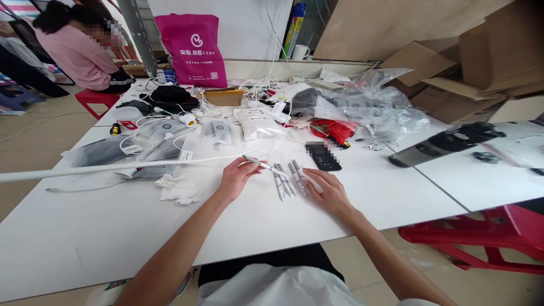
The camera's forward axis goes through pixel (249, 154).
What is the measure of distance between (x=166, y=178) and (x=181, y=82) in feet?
2.543

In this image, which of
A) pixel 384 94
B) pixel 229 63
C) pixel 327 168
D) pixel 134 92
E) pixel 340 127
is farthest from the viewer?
pixel 229 63

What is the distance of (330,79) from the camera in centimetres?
94.3

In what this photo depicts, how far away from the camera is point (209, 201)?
310 millimetres

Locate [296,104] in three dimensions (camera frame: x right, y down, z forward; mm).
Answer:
(217, -305, 614)

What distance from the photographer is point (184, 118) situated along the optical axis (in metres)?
0.540

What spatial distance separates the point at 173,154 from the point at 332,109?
2.272 ft

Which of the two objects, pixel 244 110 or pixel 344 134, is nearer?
pixel 344 134

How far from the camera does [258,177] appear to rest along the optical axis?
16.68 inches

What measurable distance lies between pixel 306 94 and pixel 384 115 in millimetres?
339

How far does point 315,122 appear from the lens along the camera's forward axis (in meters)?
0.623

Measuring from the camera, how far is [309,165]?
484 millimetres

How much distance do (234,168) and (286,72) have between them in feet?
3.606

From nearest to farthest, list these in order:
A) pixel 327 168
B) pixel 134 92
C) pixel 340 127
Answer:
pixel 327 168, pixel 340 127, pixel 134 92

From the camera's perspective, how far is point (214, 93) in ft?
2.078

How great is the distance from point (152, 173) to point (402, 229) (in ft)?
6.588

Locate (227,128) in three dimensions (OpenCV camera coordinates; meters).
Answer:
(-0.089, -0.141, 0.537)

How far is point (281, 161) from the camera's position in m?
0.481

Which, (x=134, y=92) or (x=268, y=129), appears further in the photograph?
(x=134, y=92)

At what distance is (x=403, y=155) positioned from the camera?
542 mm

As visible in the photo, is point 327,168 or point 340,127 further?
point 340,127

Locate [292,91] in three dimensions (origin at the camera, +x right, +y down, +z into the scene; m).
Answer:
(0.230, -0.441, 0.706)

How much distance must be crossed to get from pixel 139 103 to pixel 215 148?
1.545ft
